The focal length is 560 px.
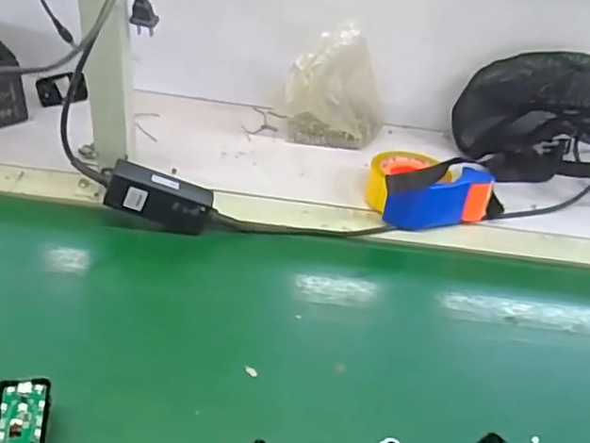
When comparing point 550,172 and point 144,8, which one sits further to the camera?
point 550,172

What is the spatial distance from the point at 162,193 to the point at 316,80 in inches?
11.03

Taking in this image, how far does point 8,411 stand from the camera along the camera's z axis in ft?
1.475

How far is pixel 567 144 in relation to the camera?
2.981 feet

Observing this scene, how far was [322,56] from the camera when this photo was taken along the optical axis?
771 mm

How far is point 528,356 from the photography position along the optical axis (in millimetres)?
598

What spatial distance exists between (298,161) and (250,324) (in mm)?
241

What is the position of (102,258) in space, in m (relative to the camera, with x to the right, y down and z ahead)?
(-0.236, 0.046, 0.688)

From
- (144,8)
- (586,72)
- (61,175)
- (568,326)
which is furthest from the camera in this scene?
(586,72)

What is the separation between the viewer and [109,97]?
0.601 metres

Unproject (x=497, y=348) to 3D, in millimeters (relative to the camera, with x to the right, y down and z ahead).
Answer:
(222, 139, 618)

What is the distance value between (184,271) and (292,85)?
0.981ft

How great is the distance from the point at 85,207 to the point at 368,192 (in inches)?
14.16

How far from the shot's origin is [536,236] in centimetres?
74.5

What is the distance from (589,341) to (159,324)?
50.4 cm

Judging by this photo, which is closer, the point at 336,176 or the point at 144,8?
the point at 144,8

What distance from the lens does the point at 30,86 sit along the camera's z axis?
81.5 centimetres

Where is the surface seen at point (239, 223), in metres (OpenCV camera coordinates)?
(-0.066, 0.003, 0.678)

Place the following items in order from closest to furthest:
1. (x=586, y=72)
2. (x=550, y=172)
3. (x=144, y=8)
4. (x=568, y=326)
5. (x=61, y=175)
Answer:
(x=144, y=8), (x=568, y=326), (x=61, y=175), (x=586, y=72), (x=550, y=172)

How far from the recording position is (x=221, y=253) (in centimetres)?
73.6

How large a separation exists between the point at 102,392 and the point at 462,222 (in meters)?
0.495

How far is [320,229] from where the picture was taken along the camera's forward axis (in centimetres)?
70.3

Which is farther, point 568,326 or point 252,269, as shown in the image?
point 252,269
